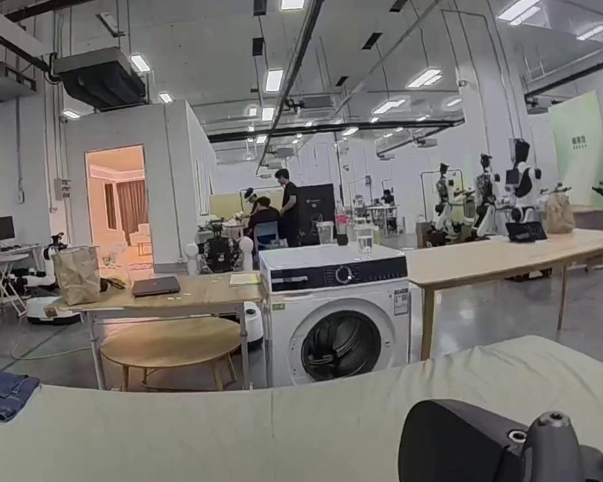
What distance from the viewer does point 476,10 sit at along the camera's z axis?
5.707 m

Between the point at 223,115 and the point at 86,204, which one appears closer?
the point at 86,204

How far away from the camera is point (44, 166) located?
4.807m

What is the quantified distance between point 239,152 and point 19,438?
26.399ft

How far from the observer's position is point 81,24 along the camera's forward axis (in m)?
5.343

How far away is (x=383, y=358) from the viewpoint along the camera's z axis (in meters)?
1.540

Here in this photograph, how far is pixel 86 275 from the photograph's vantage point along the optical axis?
1373mm

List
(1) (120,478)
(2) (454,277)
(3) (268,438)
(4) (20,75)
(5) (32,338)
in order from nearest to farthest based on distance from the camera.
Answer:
(1) (120,478) → (3) (268,438) → (2) (454,277) → (5) (32,338) → (4) (20,75)

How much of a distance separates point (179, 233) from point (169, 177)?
3.278ft

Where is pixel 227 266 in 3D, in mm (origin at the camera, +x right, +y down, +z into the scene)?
(-553, 193, 2742)

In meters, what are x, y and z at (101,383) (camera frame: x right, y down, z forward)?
(-0.991, 0.770, 1.616)

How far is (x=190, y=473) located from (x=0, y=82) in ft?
18.927

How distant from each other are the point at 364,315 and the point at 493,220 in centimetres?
452.5

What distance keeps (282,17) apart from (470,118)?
437.2cm

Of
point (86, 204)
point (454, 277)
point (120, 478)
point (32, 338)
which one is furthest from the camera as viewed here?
point (86, 204)

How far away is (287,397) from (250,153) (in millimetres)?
7758

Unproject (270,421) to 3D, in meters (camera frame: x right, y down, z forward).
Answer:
(-0.055, 0.444, 0.847)

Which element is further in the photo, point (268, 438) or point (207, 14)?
point (207, 14)

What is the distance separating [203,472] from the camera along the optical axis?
0.632 m

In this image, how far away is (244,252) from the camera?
2819 millimetres

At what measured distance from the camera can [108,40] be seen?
6256 millimetres

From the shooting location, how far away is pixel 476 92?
6.013 meters

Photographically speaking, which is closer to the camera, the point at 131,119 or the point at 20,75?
the point at 20,75
